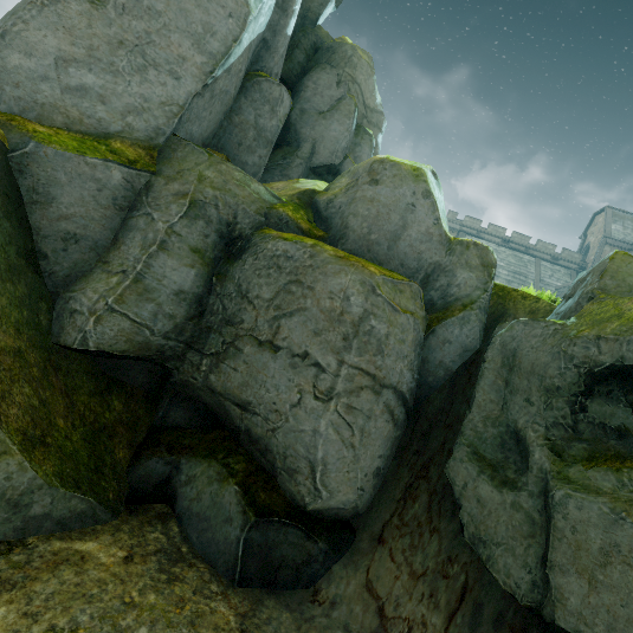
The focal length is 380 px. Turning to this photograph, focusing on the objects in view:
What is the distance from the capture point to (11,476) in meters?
5.57

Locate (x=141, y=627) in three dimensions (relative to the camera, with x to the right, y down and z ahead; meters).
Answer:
(-2.26, 4.02, 5.23)

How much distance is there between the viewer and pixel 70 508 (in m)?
6.20

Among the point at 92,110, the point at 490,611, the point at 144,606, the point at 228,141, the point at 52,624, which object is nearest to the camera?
the point at 52,624

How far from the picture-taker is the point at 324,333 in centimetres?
678

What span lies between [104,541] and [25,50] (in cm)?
903

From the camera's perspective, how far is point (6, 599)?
4.92m

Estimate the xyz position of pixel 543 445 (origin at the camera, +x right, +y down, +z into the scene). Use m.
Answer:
(3.31, 1.86, 5.52)

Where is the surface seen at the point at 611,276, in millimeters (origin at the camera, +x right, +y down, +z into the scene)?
(4880, -677, 6090)

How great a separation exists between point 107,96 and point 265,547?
9.42 metres

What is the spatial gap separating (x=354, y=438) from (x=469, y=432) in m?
2.02

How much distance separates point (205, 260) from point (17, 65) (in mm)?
5099

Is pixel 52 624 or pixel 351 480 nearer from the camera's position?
pixel 52 624

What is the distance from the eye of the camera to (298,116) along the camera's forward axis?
14111 millimetres

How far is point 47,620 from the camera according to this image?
4.87 metres

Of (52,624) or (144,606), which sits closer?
(52,624)

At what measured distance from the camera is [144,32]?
320 inches

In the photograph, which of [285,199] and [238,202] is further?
[285,199]

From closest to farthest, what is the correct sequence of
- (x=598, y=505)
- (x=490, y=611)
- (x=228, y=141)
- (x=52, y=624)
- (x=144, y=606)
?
(x=598, y=505) < (x=52, y=624) < (x=144, y=606) < (x=490, y=611) < (x=228, y=141)

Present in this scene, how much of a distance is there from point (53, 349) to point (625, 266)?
32.8ft

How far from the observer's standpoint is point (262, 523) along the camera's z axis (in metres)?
6.64

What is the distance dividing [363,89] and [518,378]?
1347 cm

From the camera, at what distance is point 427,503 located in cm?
732
